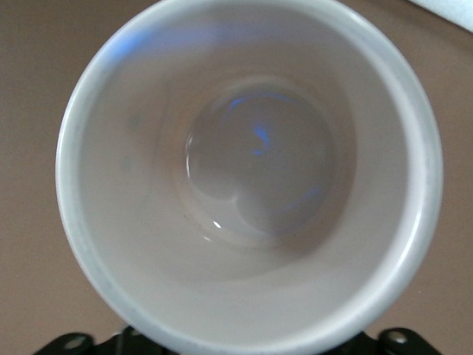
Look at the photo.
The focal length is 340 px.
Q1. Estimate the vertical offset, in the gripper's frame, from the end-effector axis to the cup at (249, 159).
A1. up: 7 cm

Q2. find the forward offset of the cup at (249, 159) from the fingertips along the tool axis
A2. 1 cm

